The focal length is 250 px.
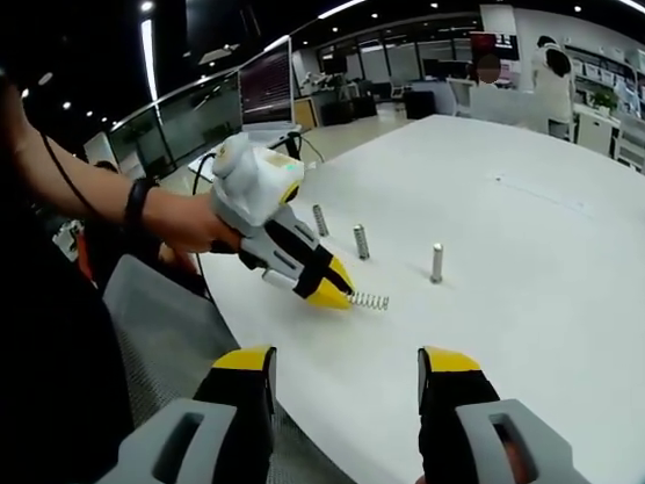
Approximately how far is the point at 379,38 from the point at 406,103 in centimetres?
213.4

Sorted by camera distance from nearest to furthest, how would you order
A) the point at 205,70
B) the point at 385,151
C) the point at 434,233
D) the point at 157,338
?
the point at 157,338 < the point at 434,233 < the point at 385,151 < the point at 205,70

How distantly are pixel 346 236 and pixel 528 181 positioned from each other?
0.449m

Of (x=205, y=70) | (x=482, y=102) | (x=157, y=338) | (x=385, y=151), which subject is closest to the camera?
(x=157, y=338)

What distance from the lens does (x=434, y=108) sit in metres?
3.689

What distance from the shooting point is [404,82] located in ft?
14.594

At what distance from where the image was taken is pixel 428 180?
0.505m

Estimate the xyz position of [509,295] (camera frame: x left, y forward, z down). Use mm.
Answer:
(-232, 236, 67)

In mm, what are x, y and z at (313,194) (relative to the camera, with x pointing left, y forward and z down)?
(22, 584, -114)

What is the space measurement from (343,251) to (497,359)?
274mm

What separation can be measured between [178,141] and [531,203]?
640.0 cm

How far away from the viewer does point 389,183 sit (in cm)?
53.2

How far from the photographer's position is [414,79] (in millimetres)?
4300

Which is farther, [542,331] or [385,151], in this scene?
[385,151]

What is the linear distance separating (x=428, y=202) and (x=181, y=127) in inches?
244.49

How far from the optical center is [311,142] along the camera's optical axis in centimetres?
400.8

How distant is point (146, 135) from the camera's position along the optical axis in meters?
4.388

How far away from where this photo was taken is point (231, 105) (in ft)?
16.201

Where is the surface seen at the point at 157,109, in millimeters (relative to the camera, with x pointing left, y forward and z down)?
(3995, 4222, -3109)

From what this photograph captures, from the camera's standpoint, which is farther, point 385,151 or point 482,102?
point 482,102

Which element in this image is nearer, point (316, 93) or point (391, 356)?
point (391, 356)

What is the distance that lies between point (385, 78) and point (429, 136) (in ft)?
17.279

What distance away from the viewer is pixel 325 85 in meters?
4.576
